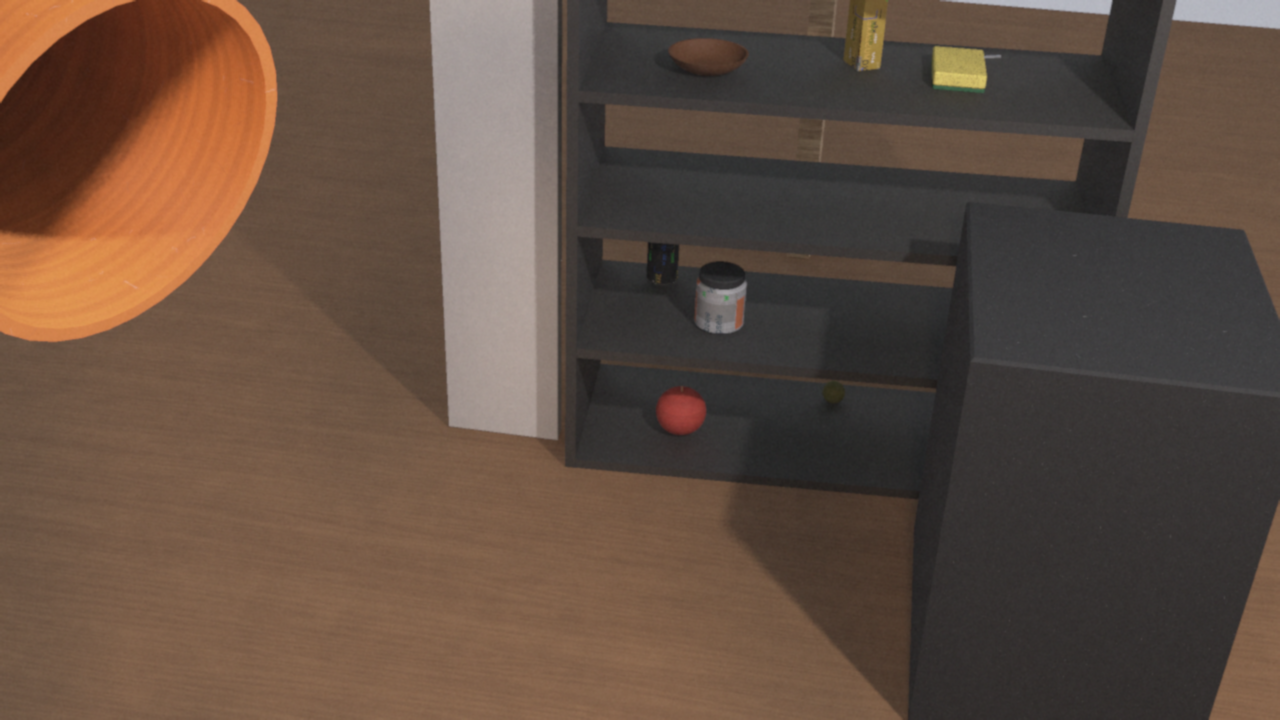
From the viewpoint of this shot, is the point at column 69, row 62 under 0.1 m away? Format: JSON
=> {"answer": false}
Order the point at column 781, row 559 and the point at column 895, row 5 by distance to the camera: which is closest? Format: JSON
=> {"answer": "point at column 781, row 559"}
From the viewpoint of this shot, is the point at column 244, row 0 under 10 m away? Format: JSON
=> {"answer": true}
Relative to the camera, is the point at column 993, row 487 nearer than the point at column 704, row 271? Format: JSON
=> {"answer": true}
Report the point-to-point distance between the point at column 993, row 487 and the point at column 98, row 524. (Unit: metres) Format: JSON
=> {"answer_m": 1.35}
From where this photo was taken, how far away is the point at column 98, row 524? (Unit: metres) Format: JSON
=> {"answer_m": 2.24}
